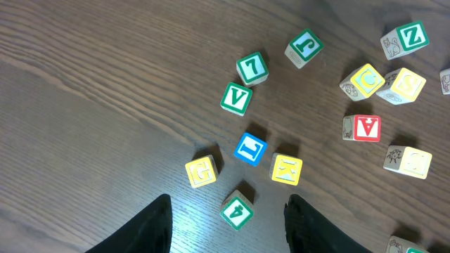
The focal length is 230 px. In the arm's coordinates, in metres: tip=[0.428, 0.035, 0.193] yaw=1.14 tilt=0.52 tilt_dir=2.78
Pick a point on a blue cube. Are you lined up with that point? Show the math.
Blue cube: at (250, 150)
Where the gripper would land: (231, 162)
Gap right in the image ≈ 0.023 m
Gap up in the image ≈ 0.018 m
Image right, in the arm's axes = (cos(yaw), sin(yaw)) = (cos(1.14), sin(1.14)) = (0.418, 0.909)
Image up, in the arm's axes = (-sin(yaw), cos(yaw)) = (-0.909, 0.418)
Move = gap right × image right + gap up × image up = 0.023 × (0.418, 0.909) + 0.018 × (-0.909, 0.418) = (-0.007, 0.028) m
Target = tip + move = (0.428, 0.035) + (-0.007, 0.028) = (0.421, 0.063) m
Length of the move = √((-0.007)² + 0.028²) = 0.029 m
Lined up (within 0.02 m)? 0.029 ≥ 0.02, so no
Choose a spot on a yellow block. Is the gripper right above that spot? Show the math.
Yellow block: at (200, 168)
Where the gripper would land: (231, 162)
Gap right in the image ≈ -0.035 m
Gap up in the image ≈ -0.004 m
Image right, in the arm's axes = (cos(yaw), sin(yaw)) = (cos(1.14), sin(1.14)) = (0.418, 0.909)
Image up, in the arm's axes = (-sin(yaw), cos(yaw)) = (-0.909, 0.418)
Move = gap right × image right + gap up × image up = -0.035 × (0.418, 0.909) + (-0.004) × (-0.909, 0.418) = (-0.011, -0.033) m
Target = tip + move = (0.428, 0.035) + (-0.011, -0.033) = (0.417, 0.002) m
Length of the move = √((-0.011)² + (-0.033)²) = 0.035 m
Lined up (within 0.02 m)? 0.035 ≥ 0.02, so no
